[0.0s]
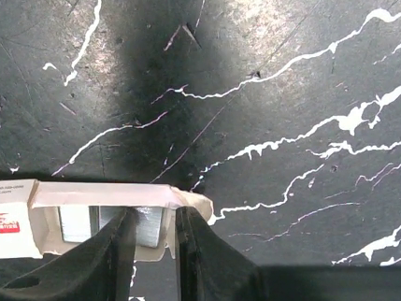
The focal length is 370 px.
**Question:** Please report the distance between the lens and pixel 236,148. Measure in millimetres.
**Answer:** 145 millimetres

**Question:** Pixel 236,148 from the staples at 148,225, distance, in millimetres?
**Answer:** 51 millimetres

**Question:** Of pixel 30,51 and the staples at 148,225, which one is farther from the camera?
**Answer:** The staples at 148,225

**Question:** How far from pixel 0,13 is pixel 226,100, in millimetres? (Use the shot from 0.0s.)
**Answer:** 82 millimetres

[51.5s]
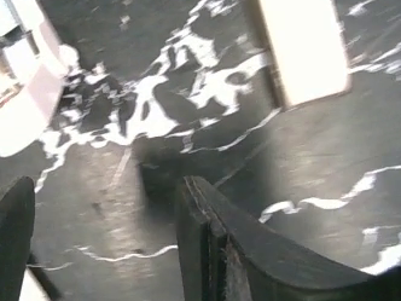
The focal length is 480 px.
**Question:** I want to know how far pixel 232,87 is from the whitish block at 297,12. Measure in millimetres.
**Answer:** 49 millimetres

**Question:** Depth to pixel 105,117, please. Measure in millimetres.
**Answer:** 217 millimetres

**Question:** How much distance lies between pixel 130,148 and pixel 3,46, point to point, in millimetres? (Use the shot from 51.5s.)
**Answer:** 74 millimetres

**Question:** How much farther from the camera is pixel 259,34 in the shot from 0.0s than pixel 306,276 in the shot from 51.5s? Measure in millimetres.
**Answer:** 55 millimetres

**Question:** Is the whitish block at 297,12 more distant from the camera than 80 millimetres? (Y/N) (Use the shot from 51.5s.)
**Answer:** Y

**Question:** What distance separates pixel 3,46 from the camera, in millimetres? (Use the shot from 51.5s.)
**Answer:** 205 millimetres

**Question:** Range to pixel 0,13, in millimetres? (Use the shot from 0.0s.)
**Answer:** 120 millimetres

